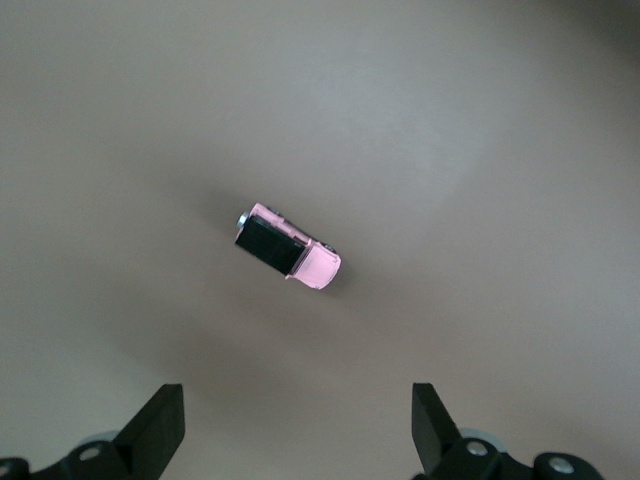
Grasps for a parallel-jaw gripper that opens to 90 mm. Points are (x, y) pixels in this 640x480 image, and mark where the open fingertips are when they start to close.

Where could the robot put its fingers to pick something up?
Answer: [[272, 276], [305, 219]]

